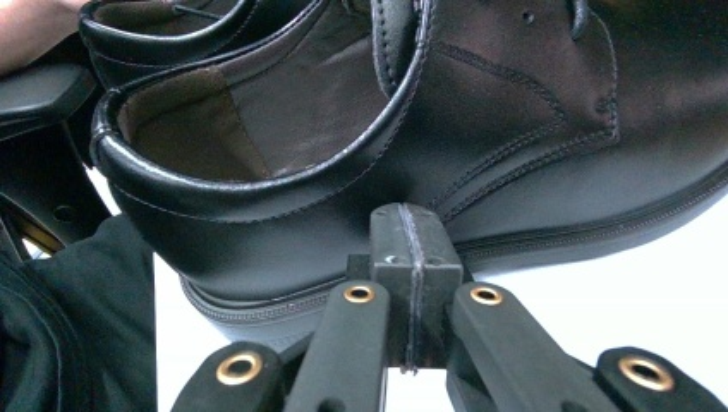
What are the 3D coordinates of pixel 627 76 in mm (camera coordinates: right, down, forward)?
(85, -41, 118)

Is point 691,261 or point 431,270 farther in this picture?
point 691,261

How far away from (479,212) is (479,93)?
0.035 m

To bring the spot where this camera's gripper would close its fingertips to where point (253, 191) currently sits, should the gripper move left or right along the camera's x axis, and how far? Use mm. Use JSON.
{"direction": "left", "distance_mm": 40}

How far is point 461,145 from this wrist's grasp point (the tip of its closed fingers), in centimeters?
3.3

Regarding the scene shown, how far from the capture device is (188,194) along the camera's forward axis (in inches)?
3.55

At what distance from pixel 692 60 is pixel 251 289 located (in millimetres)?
161

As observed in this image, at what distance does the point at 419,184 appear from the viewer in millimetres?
102

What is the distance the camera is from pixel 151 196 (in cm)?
10.2

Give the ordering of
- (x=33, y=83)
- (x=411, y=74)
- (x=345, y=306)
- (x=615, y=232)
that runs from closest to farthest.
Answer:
(x=345, y=306) < (x=411, y=74) < (x=615, y=232) < (x=33, y=83)

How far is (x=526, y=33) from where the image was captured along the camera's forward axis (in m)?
0.108

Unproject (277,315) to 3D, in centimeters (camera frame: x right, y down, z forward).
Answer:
(-3.0, 3.8, 12.9)

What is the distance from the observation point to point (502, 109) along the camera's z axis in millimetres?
112

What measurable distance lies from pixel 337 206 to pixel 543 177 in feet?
0.237

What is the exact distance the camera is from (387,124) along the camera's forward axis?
0.105 m

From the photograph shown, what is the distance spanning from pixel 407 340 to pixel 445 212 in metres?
0.042

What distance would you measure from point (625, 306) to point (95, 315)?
1.259ft

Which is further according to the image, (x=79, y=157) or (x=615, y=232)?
(x=79, y=157)

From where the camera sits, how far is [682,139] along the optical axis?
129 mm

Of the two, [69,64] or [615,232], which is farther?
[69,64]

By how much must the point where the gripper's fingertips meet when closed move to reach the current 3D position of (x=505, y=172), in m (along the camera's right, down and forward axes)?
(0.037, -0.017, 0.009)

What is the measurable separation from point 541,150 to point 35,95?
0.457m

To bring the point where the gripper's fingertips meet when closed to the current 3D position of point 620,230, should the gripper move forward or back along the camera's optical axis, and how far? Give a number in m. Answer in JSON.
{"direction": "forward", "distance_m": 0.035}

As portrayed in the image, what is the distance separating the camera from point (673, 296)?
159 mm

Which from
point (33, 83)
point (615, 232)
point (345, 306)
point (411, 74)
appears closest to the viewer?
point (345, 306)

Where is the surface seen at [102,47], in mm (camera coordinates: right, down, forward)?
(-118, -72, 168)

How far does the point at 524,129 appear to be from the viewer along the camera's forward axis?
0.380 feet
